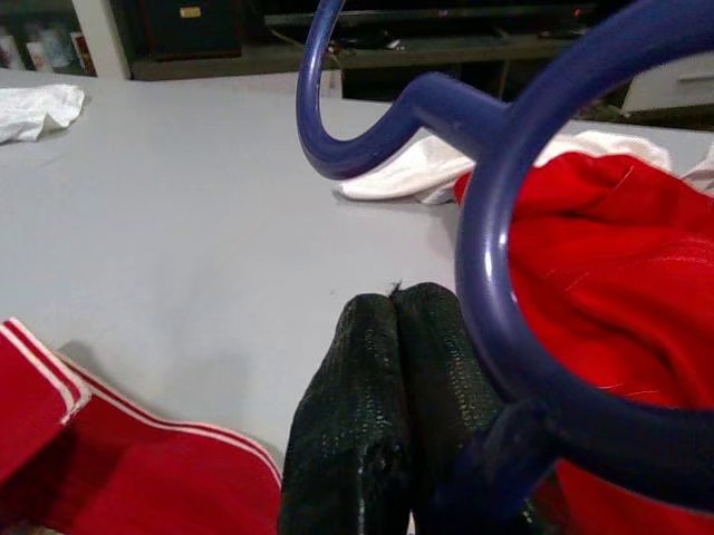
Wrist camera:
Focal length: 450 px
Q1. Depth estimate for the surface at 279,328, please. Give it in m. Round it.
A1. 0.26

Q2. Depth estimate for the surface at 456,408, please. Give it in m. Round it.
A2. 0.06

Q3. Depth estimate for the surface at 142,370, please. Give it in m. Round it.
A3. 0.24

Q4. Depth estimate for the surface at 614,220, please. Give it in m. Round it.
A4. 0.27

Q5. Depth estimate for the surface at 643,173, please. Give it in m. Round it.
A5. 0.28

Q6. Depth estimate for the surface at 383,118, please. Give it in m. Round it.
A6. 0.07

